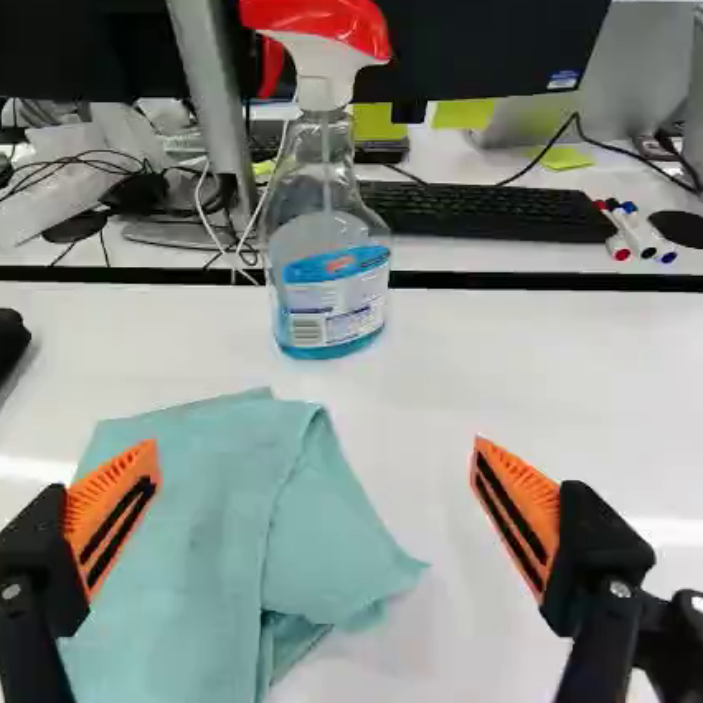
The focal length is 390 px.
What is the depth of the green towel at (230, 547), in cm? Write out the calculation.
Real span ≈ 20.3 cm
Edge pixels: (201, 403), (262, 702)
Apparent span = √((262 - 201)² + (702 - 403)²) = 305 px
Depth = focal length · real span / apparent span = 390 · 20.3 / 305 = 26.0 cm
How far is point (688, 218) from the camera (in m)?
0.506
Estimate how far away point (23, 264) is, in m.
0.507
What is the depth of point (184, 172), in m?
0.579
